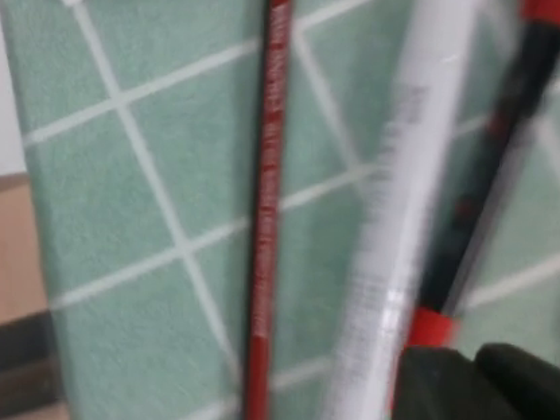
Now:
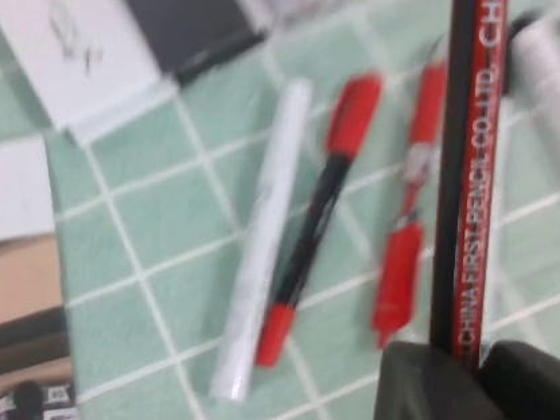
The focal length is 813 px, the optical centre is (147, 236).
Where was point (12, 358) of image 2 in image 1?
out of view
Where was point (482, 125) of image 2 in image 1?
out of view
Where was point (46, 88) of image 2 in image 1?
out of view
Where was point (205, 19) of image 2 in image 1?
out of view
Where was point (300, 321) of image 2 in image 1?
[462, 327]
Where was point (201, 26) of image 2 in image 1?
out of view
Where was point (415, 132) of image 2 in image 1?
out of view
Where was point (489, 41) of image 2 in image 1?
out of view
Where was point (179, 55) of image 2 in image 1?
out of view
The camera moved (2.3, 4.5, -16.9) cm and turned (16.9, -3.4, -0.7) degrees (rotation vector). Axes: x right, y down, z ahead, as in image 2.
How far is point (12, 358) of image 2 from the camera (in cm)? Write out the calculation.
Match in image 1: out of view, so can't triangulate
Depth ≈ 35.1 cm
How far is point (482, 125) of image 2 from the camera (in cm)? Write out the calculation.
Match in image 1: out of view, so can't triangulate
Depth ≈ 9.9 cm
